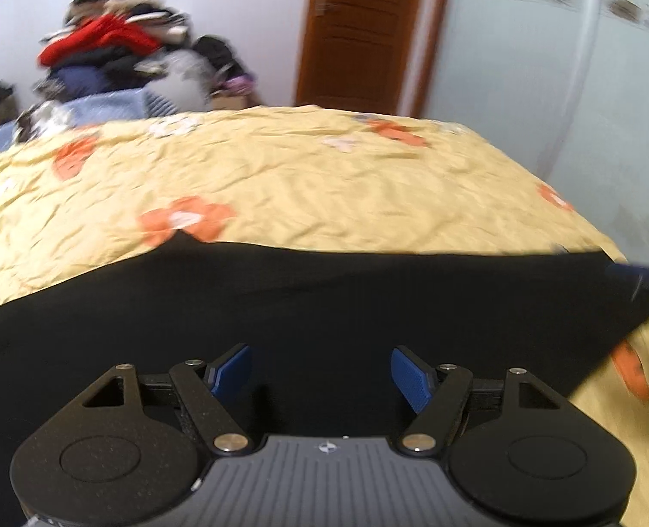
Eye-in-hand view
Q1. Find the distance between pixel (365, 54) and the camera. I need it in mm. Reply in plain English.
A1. In this image, the depth of pixel (365, 54) is roughly 2041 mm.

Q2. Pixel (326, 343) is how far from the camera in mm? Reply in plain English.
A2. The camera is separated from pixel (326, 343) by 184 mm.

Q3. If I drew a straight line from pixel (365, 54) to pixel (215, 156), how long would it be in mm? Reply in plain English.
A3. The straight-line distance between pixel (365, 54) and pixel (215, 156) is 2235 mm.

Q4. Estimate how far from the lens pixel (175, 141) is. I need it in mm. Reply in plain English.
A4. The distance between the camera and pixel (175, 141) comes out to 426 mm.

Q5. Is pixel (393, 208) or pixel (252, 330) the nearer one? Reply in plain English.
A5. Of pixel (393, 208) and pixel (252, 330), the shallower in depth is pixel (252, 330).

